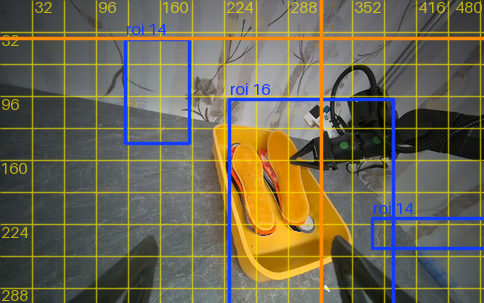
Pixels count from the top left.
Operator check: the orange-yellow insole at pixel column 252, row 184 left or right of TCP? right
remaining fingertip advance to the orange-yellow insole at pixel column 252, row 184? about 0.241 m
